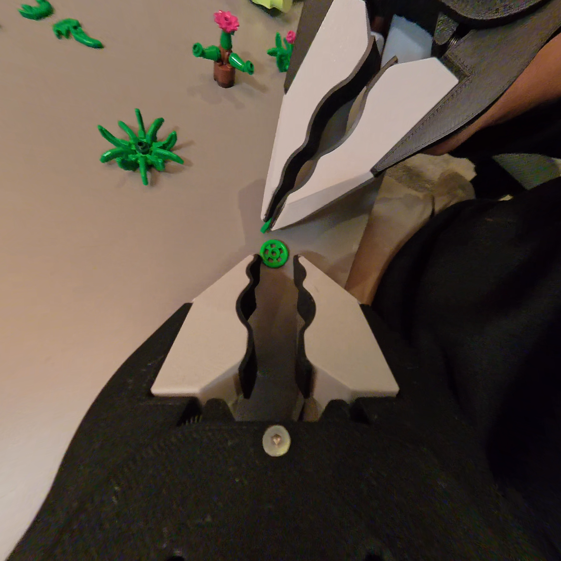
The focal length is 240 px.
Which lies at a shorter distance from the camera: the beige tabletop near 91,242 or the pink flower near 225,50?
The beige tabletop
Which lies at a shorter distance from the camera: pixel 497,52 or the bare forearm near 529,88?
Pixel 497,52
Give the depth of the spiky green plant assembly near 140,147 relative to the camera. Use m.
Approx. 0.142 m
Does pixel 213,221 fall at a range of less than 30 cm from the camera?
Yes
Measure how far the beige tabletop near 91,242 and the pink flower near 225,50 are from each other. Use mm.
Approx. 155 mm
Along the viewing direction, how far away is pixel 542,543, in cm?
Approx. 10.0 cm
